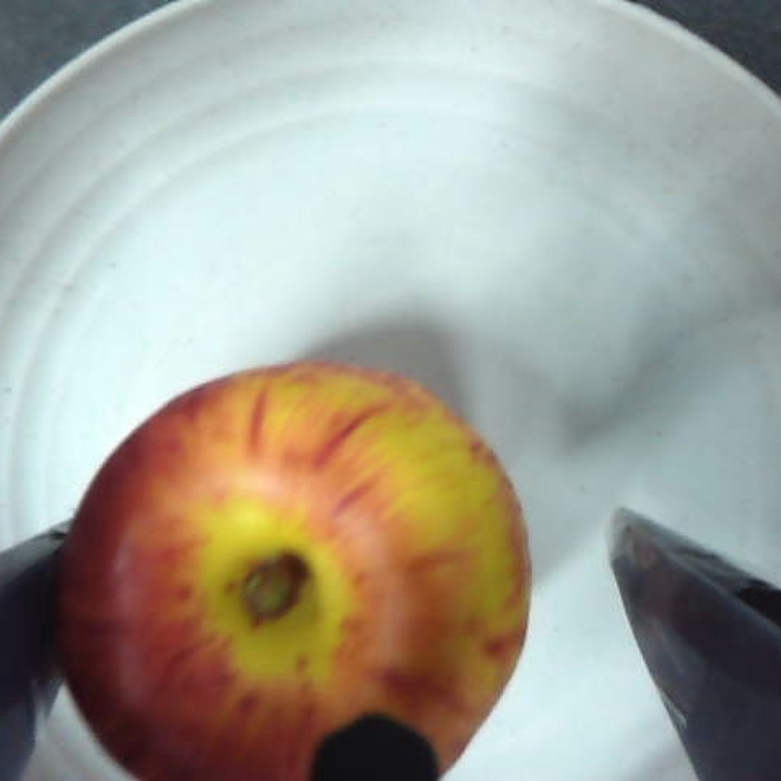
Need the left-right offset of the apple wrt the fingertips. Left: 0.4 inches.
